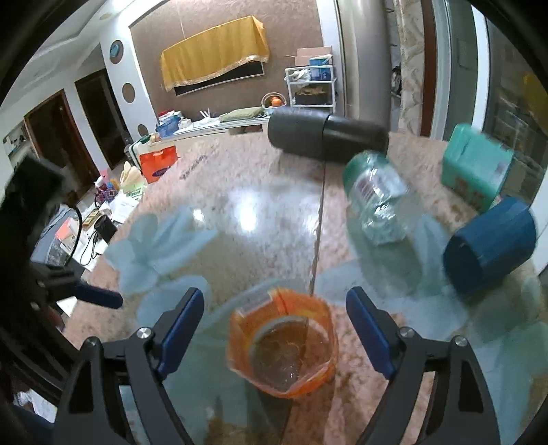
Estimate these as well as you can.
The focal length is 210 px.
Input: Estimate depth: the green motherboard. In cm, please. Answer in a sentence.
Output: No green motherboard in view, so I can't say.
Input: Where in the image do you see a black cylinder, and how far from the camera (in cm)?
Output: (325, 137), 25.9 cm
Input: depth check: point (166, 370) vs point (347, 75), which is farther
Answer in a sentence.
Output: Point (347, 75) is farther.
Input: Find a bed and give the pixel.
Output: There isn't a bed in this view.
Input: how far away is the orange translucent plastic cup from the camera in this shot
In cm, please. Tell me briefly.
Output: Approximately 14.4 cm.
